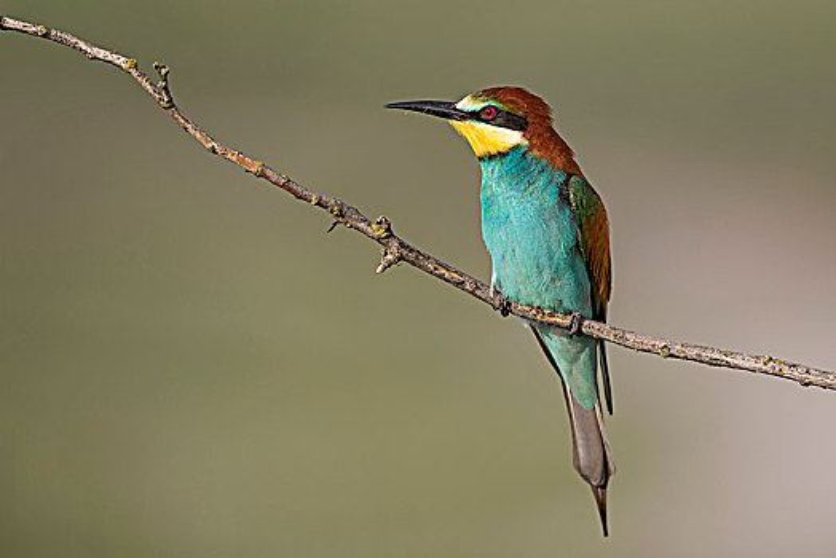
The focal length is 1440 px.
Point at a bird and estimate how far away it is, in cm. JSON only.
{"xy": [544, 249], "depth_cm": 66.3}
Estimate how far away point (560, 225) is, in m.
0.665
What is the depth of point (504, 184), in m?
0.663
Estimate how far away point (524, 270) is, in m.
0.663
